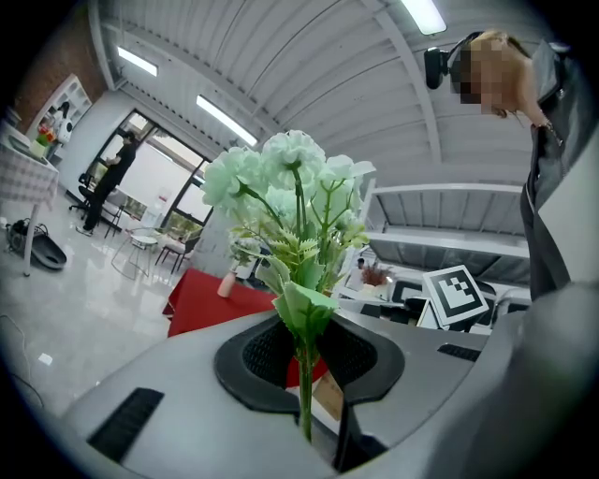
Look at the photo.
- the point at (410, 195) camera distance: 95.8 cm
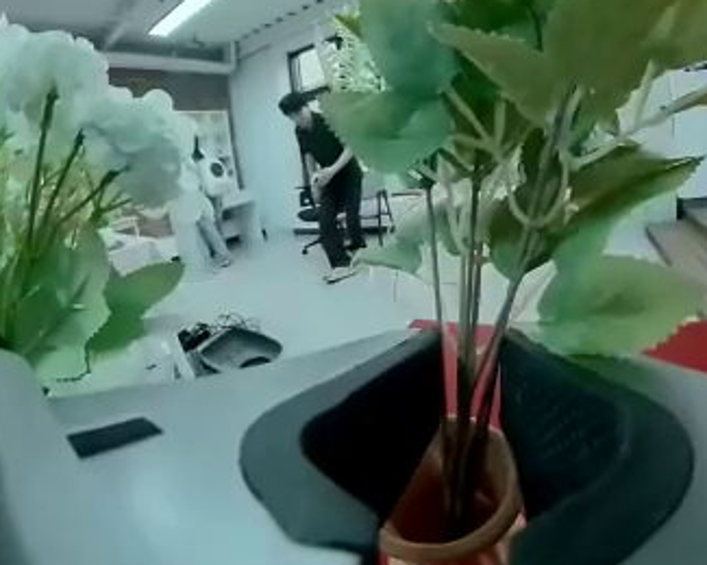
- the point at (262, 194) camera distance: 501.2 cm
